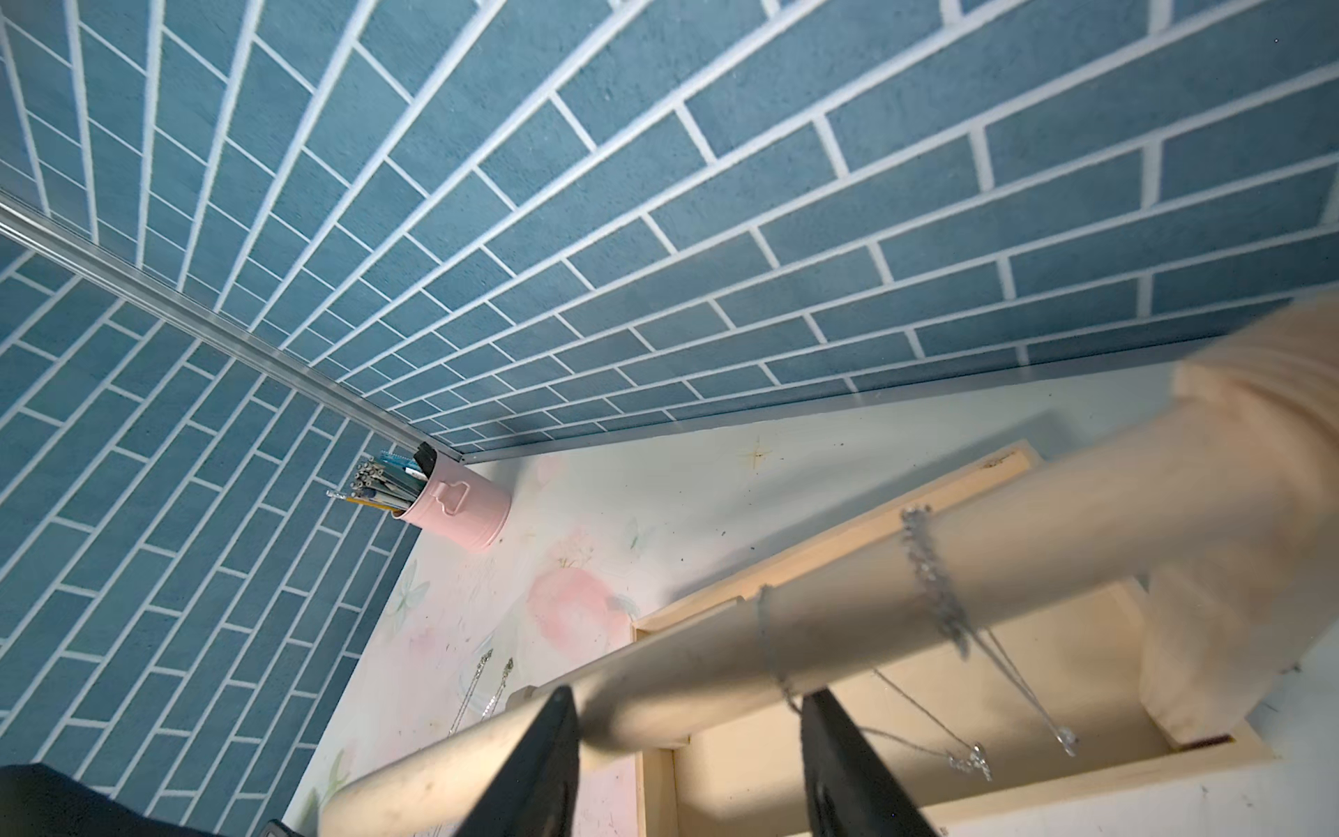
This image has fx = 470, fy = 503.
What's the pink cup at (462, 507)'s width?
Around 112 millimetres.
Tell me how far into the scene the pink cup at (462, 507) sits, measured from the camera.
Around 615 millimetres.
